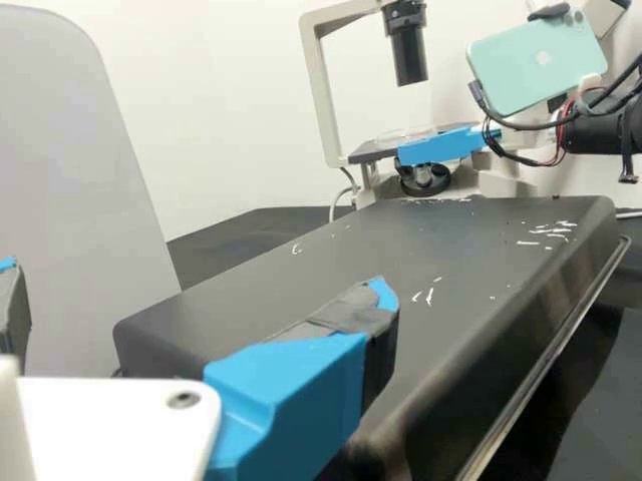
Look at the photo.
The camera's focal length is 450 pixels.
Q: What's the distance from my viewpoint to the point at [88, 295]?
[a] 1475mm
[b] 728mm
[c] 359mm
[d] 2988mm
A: [c] 359mm
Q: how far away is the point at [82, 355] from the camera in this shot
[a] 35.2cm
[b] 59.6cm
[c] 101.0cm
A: [a] 35.2cm
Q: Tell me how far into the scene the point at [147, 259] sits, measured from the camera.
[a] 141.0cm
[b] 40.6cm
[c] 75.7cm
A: [b] 40.6cm
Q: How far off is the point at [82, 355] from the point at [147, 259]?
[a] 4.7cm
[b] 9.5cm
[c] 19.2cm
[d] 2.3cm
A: [b] 9.5cm
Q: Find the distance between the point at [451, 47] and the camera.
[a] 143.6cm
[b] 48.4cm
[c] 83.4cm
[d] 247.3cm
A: [c] 83.4cm
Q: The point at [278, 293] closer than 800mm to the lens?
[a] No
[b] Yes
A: [b] Yes
